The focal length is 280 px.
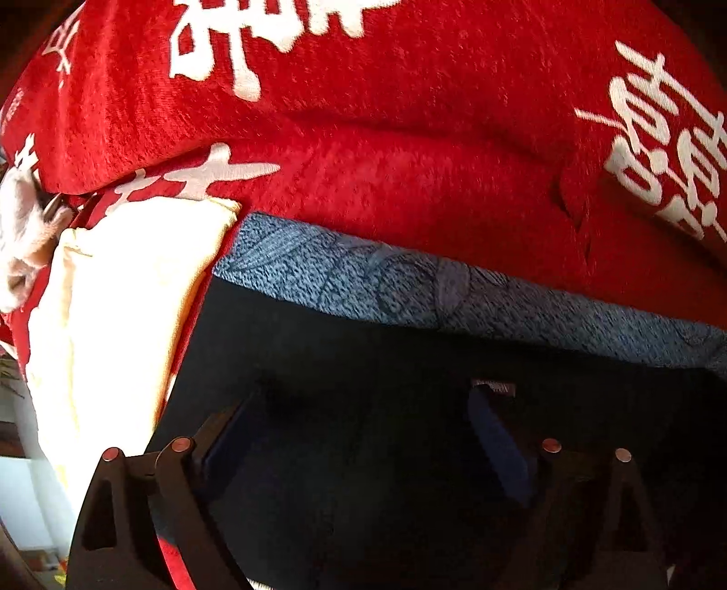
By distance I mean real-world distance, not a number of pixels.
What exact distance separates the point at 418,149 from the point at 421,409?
0.606 ft

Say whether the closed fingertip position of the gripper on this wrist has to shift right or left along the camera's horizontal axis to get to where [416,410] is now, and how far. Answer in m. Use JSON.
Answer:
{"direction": "right", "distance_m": 0.021}

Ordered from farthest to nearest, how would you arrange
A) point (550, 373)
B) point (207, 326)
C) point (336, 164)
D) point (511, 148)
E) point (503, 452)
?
point (336, 164) → point (511, 148) → point (207, 326) → point (550, 373) → point (503, 452)

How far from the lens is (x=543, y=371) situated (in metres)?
0.108

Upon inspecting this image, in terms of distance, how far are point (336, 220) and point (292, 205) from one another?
0.127 ft

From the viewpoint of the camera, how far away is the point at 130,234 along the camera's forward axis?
19.7 centimetres

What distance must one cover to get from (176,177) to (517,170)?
13.30 inches

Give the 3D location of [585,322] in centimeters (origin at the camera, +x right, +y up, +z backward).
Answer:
(10.5, -0.7, -10.4)

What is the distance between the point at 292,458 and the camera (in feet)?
0.330

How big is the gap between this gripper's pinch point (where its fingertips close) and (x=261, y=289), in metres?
0.068

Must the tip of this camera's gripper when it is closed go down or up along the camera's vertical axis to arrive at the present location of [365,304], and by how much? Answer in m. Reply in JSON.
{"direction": "up", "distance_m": 0.037}

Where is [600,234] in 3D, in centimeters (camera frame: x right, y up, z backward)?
(18.6, 5.9, -15.7)

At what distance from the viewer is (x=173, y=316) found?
0.158 metres

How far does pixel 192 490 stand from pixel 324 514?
60 millimetres

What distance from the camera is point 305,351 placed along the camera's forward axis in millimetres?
120

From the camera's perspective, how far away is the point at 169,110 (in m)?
0.149

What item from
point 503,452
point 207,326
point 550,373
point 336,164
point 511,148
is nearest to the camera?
point 503,452

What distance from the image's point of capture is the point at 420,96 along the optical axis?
0.443 ft

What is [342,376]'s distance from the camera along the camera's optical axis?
0.378 feet

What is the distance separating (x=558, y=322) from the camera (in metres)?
0.106

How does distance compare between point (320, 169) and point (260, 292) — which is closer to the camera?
point (260, 292)

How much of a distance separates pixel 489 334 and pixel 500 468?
0.191ft

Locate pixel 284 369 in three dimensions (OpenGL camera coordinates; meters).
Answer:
(-0.036, -0.026, -0.118)

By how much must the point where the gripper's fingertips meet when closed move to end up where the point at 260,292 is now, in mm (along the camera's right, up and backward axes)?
(-52, 43, -3)

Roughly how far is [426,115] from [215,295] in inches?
6.76

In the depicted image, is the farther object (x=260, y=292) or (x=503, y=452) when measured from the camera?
(x=260, y=292)

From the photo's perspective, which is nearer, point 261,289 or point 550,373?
point 550,373
